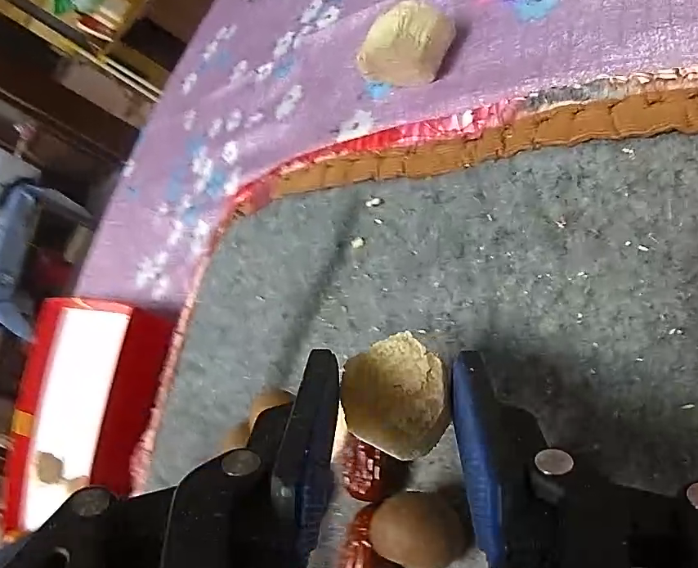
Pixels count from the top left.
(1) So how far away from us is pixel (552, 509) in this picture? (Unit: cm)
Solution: The distance from the camera to pixel (552, 509) comes out to 7.3 centimetres.
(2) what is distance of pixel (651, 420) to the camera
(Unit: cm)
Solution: In camera coordinates, pixel (651, 420) has a depth of 10.9 centimetres.
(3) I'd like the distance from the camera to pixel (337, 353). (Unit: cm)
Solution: Pixel (337, 353) has a depth from the camera of 19.6 centimetres.
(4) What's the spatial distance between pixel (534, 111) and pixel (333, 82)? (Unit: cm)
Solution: The real-world distance between pixel (534, 111) and pixel (333, 82) is approximately 15.5 centimetres.
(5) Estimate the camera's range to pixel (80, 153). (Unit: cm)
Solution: Pixel (80, 153) is at a depth of 369.7 centimetres.
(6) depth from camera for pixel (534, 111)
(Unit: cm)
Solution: Seen from the camera, pixel (534, 111) lies at a depth of 15.9 centimetres.
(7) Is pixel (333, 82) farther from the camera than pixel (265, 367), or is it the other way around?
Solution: Depth comparison of pixel (333, 82) and pixel (265, 367): the farther is pixel (333, 82).
